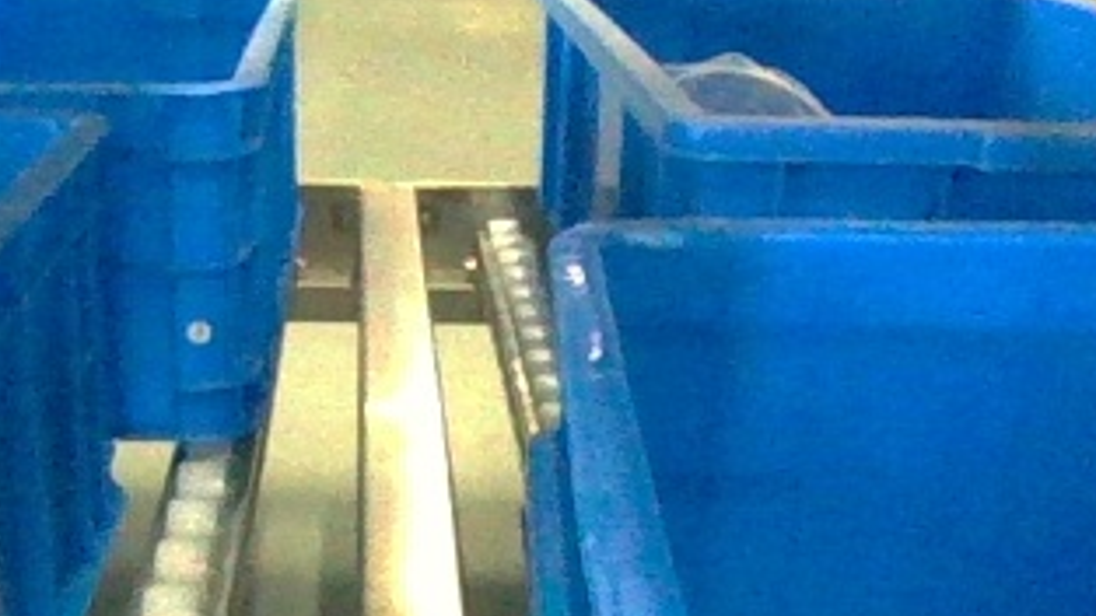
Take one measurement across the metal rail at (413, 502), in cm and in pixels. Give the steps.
Actual size ≈ 3.9 cm
Opposite edges: (362, 502), (453, 502)
Size in pixels = 453 - 362 = 91 px
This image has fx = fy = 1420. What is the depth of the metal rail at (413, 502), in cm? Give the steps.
Distance from the camera = focal length × actual size / size in pixels = 1420 × 3.9 / 91 = 60.9 cm
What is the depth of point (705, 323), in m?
0.425
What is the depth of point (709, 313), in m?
0.424
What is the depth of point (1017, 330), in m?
0.426
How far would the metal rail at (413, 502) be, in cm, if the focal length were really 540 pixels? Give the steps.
Distance from the camera = focal length × actual size / size in pixels = 540 × 3.9 / 91 = 23.1 cm
